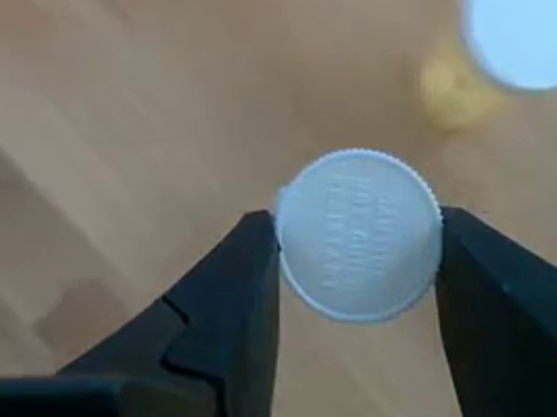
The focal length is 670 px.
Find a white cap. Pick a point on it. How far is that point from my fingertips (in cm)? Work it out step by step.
Where the fingertips would meet: pixel (364, 237), depth ≈ 10.9 cm
White cap: pixel (356, 206), depth ≈ 9.8 cm
Ahead = object depth - fingertip depth = 9.8 - 10.9 = -1.1 cm
Right of the fingertips ≈ -0.2 cm
Down from the fingertips ≈ -0.6 cm
Total distance = √(ahead² + right² + down²) = √((-1.1)² + (-0.2)² + (-0.6)²) = 1.3 cm
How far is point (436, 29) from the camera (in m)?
0.193
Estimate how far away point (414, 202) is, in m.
0.098
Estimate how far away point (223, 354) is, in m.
0.063
